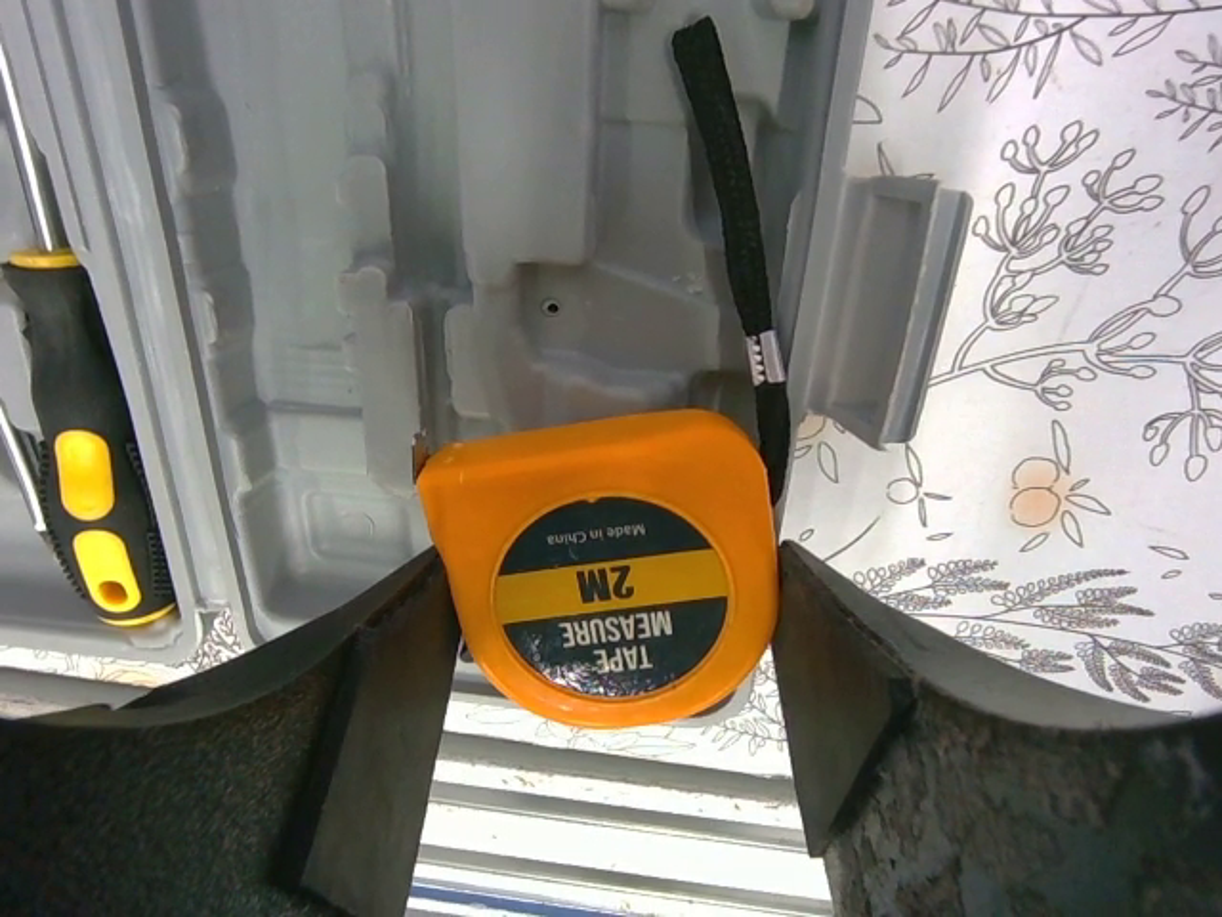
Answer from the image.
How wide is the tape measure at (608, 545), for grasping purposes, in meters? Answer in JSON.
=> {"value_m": 0.06}
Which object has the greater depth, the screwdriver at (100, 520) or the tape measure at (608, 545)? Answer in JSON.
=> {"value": "screwdriver"}
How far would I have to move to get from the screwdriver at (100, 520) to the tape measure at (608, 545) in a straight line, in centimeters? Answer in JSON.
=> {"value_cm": 12}
